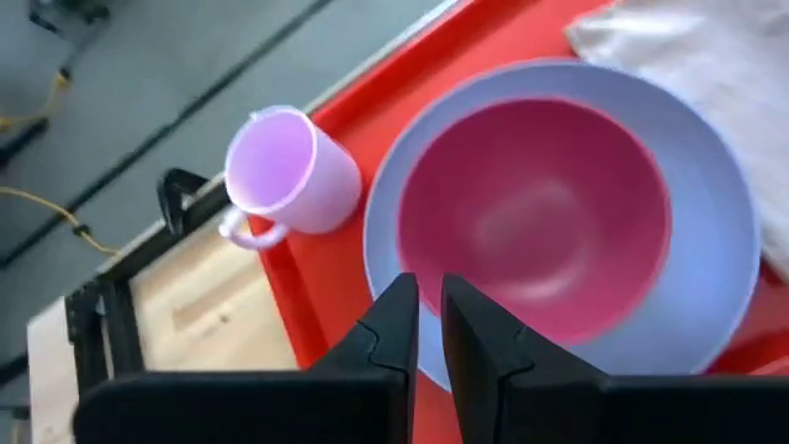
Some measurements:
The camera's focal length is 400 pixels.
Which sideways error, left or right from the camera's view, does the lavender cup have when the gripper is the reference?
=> Left.
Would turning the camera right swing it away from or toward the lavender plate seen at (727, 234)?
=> Toward.
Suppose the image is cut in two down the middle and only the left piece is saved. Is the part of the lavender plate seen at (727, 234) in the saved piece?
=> No.
